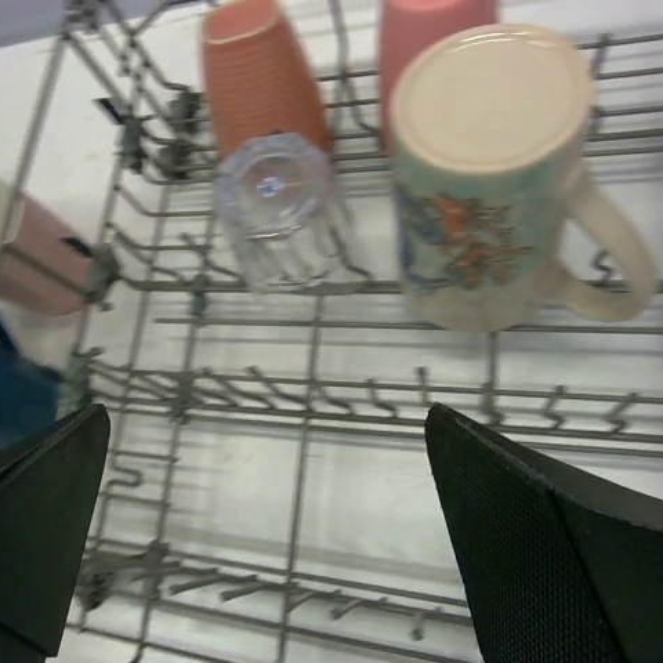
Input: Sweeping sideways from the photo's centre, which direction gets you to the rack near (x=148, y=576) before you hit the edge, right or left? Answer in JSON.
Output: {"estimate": "left"}
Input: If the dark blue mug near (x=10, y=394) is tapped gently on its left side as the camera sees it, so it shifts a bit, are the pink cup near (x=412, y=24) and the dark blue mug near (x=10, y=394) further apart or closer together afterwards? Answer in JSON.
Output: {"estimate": "closer together"}
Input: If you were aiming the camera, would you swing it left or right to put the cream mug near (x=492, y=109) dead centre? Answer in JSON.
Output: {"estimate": "right"}
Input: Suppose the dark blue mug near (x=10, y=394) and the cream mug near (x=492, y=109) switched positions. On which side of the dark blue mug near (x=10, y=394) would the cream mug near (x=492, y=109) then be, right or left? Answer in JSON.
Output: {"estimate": "left"}
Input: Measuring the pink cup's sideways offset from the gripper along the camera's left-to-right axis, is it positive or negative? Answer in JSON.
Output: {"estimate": "positive"}
